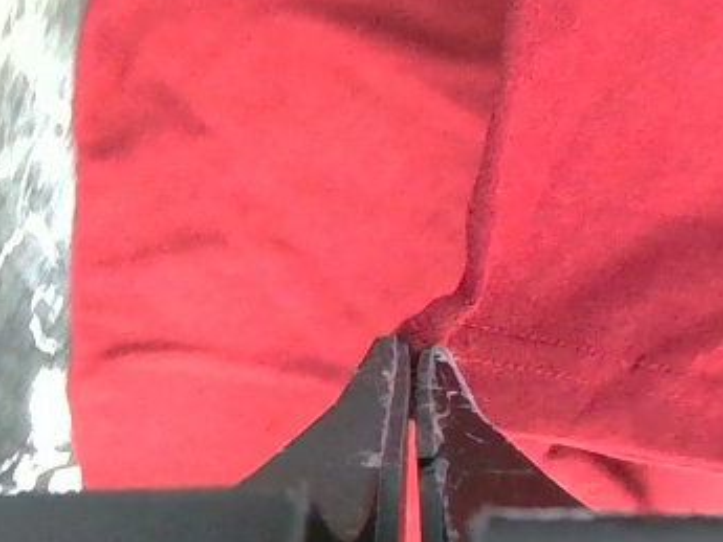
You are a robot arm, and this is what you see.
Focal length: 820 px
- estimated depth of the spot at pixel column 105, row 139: 222 mm
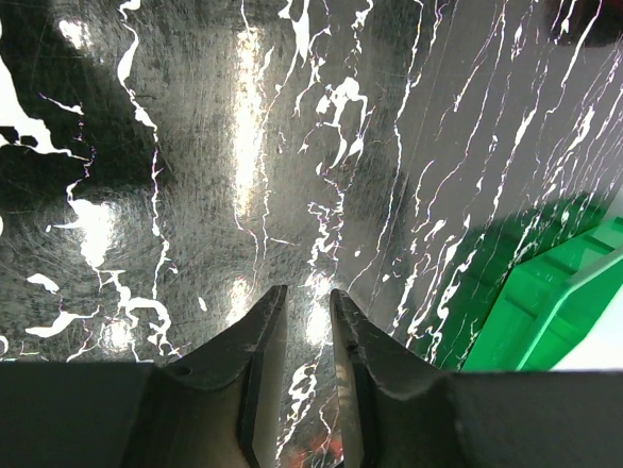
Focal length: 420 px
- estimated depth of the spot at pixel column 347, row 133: 201 mm
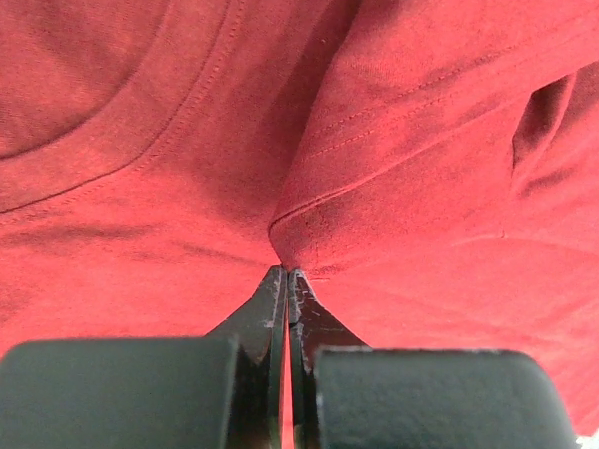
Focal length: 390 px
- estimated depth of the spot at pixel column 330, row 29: 146 mm
